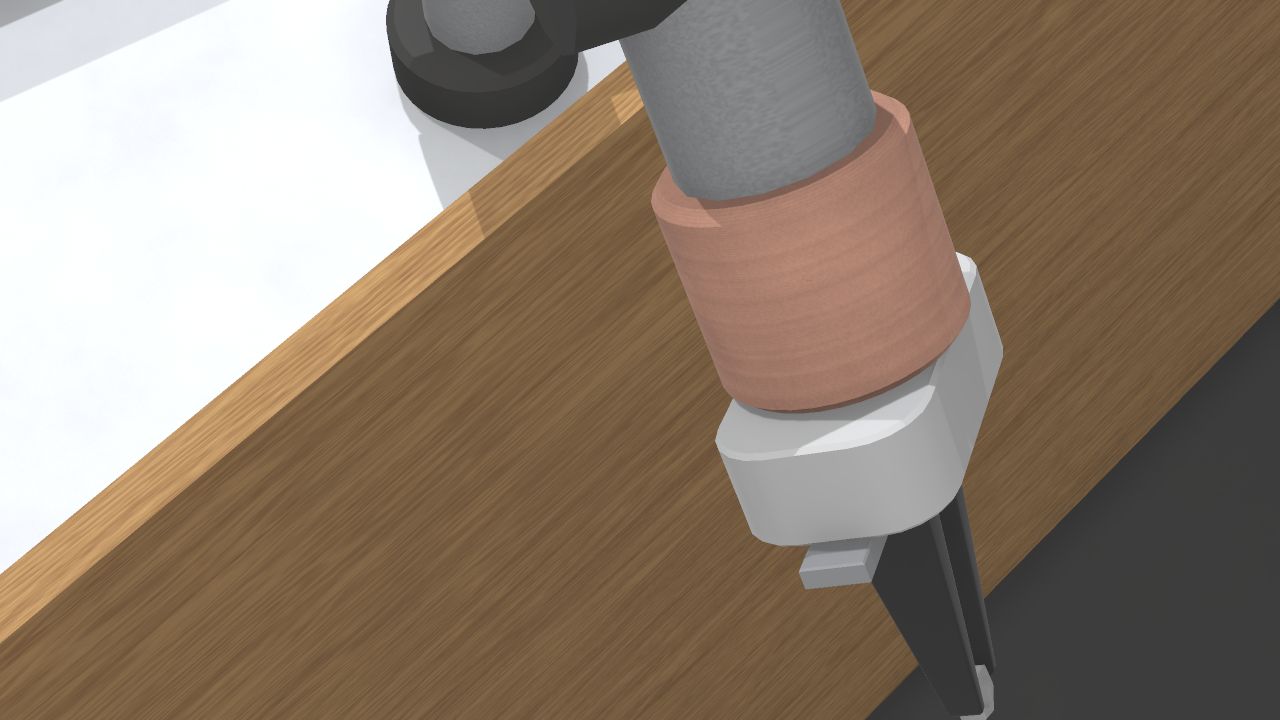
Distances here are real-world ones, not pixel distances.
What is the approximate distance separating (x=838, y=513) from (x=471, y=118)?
1.700 feet

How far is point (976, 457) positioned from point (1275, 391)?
1.785 ft

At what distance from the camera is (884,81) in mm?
1019

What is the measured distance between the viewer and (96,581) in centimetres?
77.1

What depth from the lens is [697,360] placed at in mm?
1064

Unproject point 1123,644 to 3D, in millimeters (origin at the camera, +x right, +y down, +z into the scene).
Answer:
(406, 239, 1904)

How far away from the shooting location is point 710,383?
43.19 inches

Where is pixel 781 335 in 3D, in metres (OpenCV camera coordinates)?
(0.032, -0.006, 0.518)

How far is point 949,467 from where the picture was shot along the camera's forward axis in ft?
1.723

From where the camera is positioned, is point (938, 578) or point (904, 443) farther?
point (938, 578)

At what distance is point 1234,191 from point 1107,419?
25.2 cm

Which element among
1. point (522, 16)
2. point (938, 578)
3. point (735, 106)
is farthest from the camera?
point (522, 16)

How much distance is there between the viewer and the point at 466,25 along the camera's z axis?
97.8 cm

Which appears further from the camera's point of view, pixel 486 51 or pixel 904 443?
pixel 486 51

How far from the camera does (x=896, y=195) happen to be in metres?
0.511

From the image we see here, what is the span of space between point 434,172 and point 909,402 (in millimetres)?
520

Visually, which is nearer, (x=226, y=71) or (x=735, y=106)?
(x=735, y=106)

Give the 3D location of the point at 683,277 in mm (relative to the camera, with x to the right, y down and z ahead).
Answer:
(10, -19, 532)

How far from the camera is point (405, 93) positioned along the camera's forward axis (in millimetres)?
1022

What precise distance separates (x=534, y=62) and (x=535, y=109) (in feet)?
0.090

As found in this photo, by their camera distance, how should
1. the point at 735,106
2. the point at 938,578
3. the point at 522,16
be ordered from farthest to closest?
the point at 522,16 → the point at 938,578 → the point at 735,106

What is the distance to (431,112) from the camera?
1.014m

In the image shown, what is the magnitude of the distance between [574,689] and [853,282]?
0.761 metres
